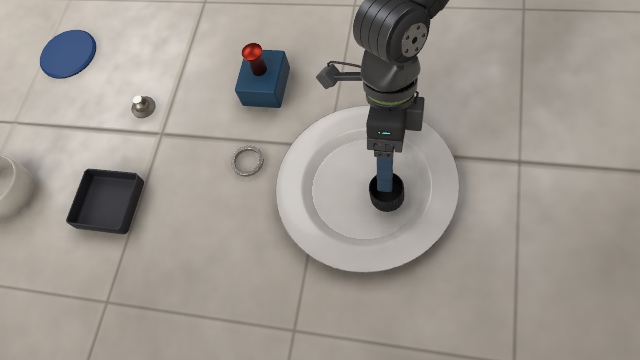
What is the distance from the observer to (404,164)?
864 millimetres

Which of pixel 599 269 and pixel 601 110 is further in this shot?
pixel 601 110

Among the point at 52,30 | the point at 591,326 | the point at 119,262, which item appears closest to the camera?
the point at 591,326

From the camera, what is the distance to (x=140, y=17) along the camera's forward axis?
1096 mm

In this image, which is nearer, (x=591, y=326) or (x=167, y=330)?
(x=591, y=326)

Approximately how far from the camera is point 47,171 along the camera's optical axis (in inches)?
38.24

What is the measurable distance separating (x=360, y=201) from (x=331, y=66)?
0.721 ft

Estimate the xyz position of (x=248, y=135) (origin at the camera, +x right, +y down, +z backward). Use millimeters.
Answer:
(-122, -76, -938)

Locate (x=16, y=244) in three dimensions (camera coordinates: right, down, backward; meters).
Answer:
(-0.506, 0.107, -0.917)

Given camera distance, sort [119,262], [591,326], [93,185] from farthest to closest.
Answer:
[93,185]
[119,262]
[591,326]

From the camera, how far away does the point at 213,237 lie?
86.7 centimetres

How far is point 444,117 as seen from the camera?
2.933 feet

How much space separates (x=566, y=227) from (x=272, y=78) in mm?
510

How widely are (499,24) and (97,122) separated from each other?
28.96 inches

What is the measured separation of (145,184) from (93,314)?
0.222 meters

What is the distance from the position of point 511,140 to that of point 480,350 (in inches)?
12.81

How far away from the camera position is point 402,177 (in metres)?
0.855

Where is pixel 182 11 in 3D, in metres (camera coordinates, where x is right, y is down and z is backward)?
(-0.271, -0.332, -1.086)

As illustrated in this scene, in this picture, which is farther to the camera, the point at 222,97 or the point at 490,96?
the point at 222,97

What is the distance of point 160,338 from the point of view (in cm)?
81.1

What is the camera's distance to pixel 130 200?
2.916 feet

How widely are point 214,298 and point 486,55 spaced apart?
59.6cm

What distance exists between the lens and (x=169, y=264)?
2.818 feet
